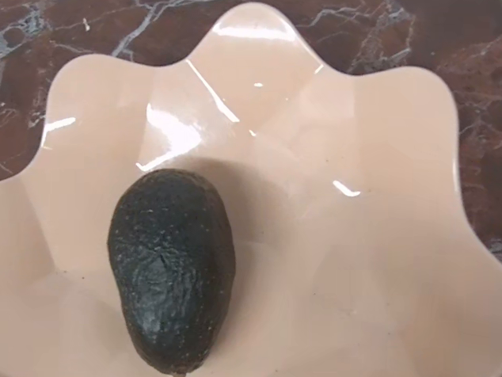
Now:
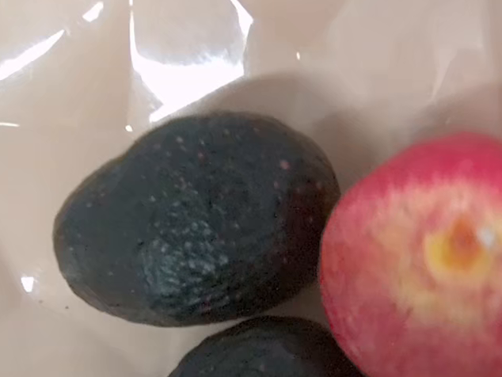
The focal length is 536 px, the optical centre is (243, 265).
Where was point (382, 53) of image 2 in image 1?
[355, 169]
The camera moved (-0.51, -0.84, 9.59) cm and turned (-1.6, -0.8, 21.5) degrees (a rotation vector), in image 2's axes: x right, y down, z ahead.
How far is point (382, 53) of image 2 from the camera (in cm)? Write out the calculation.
Match in image 1: (355, 169)
Lens distortion: small, but non-square pixels can throw off triangulation
Depth ≈ 15.9 cm
